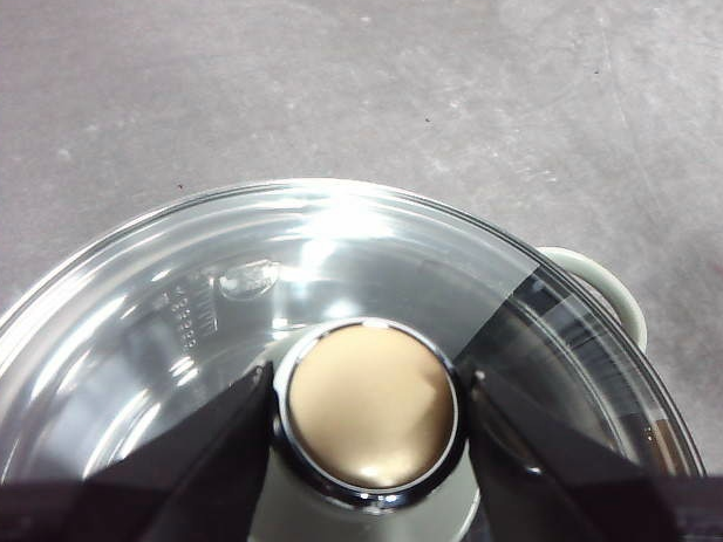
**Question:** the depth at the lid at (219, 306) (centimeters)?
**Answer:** 23 centimeters

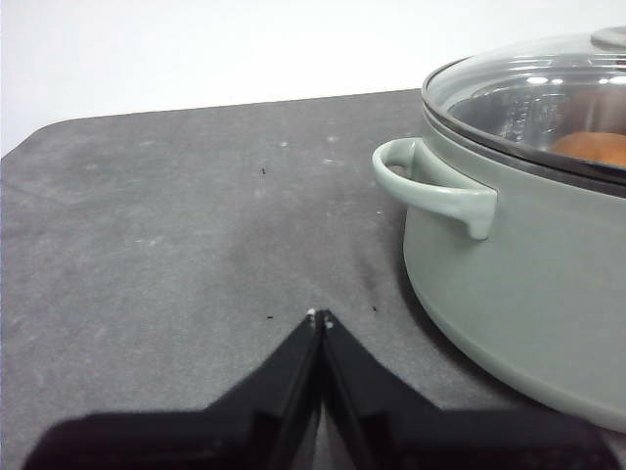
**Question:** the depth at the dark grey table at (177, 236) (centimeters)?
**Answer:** 40 centimeters

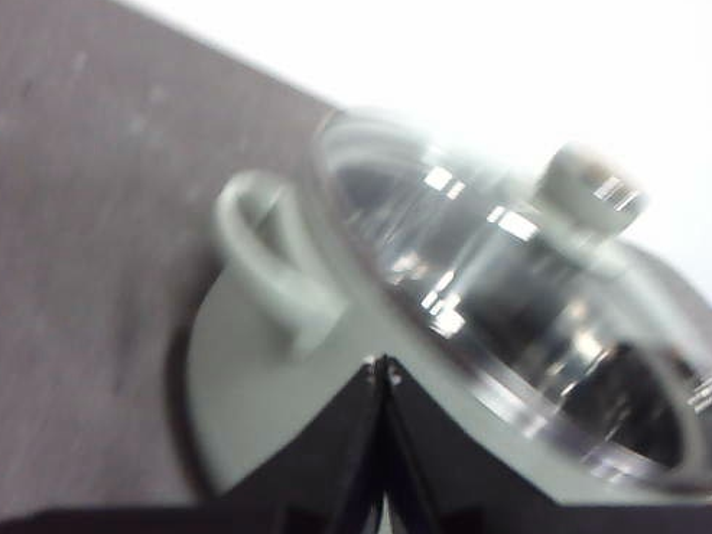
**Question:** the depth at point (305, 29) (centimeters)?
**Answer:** 77 centimeters

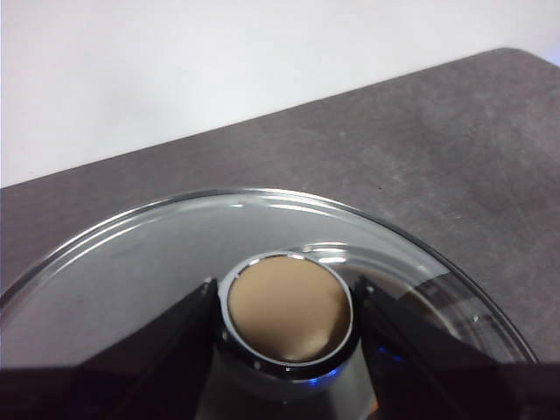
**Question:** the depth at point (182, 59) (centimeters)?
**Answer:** 67 centimeters

